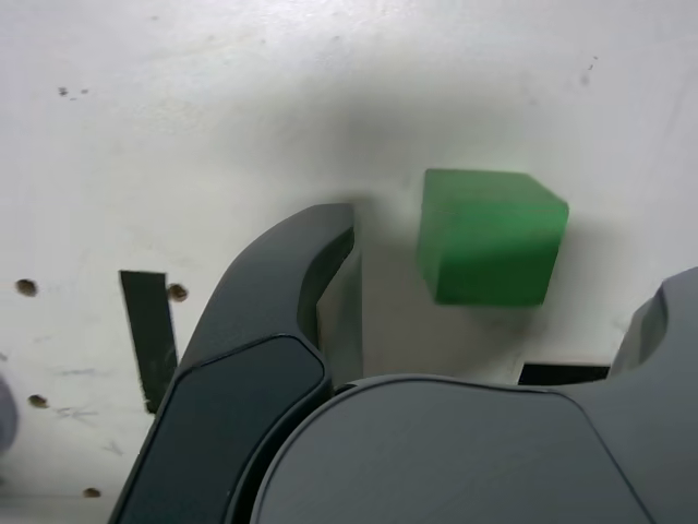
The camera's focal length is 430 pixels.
pixel x=484, y=85 / the green cube seen at x=491, y=234 distance:
2.4 in
Euclidean pixel x=589, y=257–pixel x=491, y=376:
2.9 in
farther from lens, pixel x=435, y=73 or the green cube seen at x=491, y=234:
pixel x=435, y=73
depth to pixel x=484, y=85:
5.8 in
depth of pixel x=400, y=360:
8.1 in
